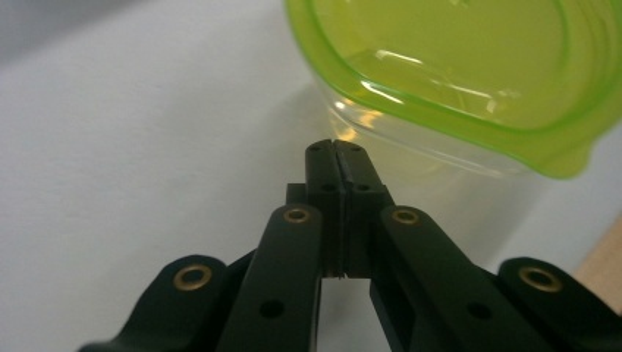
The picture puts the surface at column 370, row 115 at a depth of 5.5 inches.
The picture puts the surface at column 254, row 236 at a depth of 4.7 inches.
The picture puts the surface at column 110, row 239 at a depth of 4.5 inches.
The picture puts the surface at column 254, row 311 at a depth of 2.0 inches.
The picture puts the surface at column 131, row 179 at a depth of 4.9 inches.
